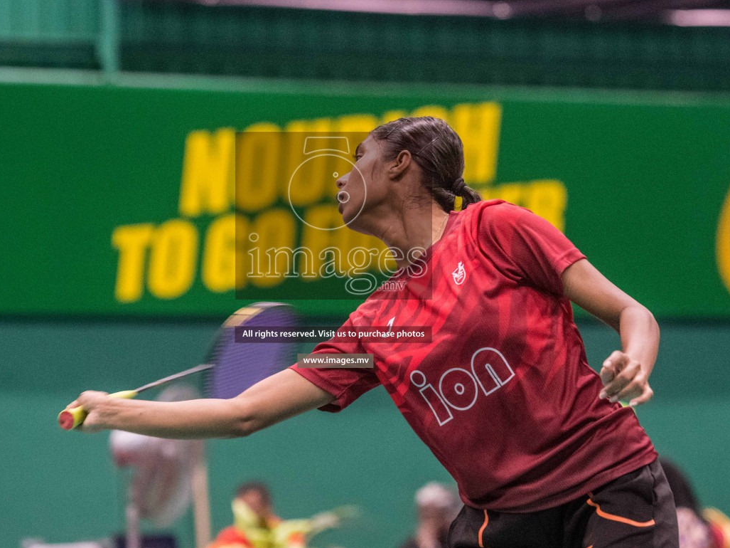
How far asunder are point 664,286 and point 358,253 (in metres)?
11.6

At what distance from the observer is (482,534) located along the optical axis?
476cm

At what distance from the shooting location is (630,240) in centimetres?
1671

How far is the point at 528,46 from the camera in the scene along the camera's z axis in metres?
17.4

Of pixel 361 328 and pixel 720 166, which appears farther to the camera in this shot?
pixel 720 166

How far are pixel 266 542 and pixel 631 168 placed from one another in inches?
264

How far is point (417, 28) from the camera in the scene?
17114mm

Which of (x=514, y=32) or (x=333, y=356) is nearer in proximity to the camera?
(x=333, y=356)

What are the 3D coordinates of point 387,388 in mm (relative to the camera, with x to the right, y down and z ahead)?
(50, 250, 5094)

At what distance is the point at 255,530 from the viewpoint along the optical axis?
1122 cm

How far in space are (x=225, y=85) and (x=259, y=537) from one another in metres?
5.84

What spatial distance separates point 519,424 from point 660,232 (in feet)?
40.7

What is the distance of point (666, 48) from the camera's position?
17.8m

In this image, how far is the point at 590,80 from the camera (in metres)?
17.6

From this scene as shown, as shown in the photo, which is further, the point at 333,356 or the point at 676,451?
the point at 676,451

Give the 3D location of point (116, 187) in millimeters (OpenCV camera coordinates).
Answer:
(-1639, -571, 15412)

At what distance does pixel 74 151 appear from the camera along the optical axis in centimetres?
1533

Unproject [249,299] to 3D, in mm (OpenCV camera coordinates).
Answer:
(-257, 56, 5174)

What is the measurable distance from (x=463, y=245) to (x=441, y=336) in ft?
0.72

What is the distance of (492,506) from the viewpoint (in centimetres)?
472

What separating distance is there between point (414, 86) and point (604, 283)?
39.5 ft
